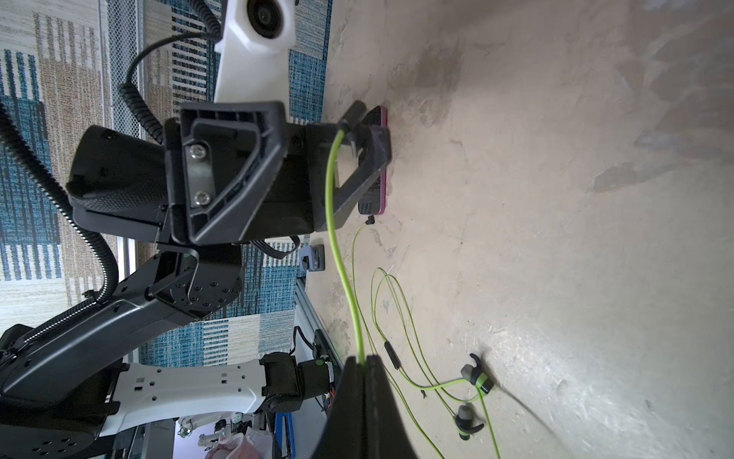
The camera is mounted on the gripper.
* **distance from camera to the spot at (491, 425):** 22.5 cm.
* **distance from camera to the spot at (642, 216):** 14.7 cm.
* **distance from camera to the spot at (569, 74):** 17.9 cm.
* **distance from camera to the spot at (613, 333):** 15.6 cm.
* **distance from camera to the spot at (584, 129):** 17.1 cm.
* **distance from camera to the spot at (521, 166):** 20.6 cm.
